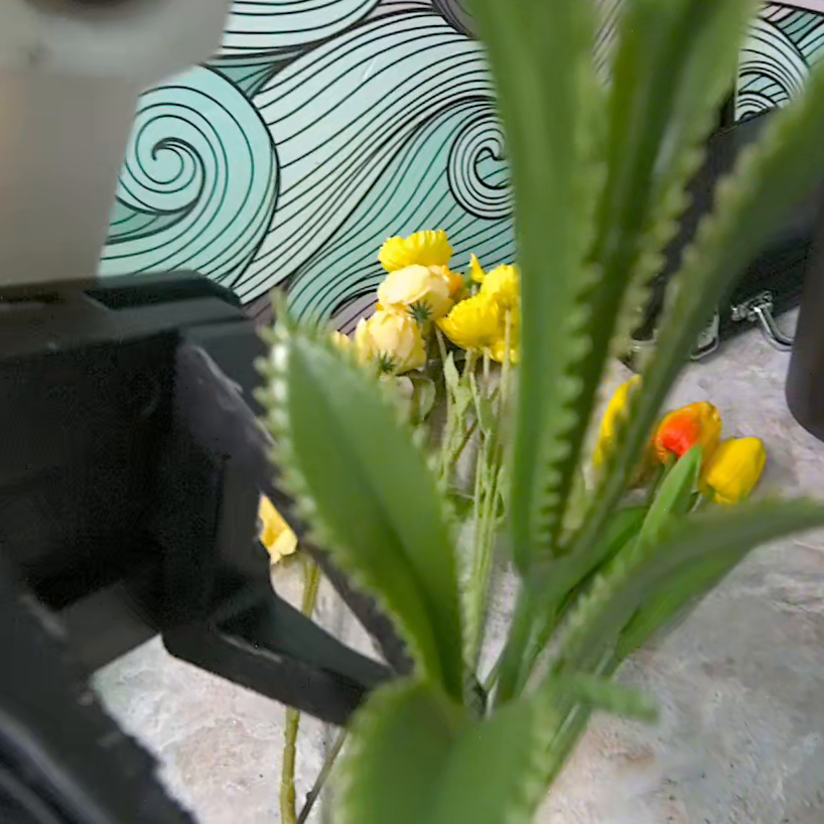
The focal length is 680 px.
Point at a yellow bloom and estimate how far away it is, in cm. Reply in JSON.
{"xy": [424, 248], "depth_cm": 54.2}
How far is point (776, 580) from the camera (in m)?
0.38
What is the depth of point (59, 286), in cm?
11.2
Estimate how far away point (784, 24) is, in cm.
64.0
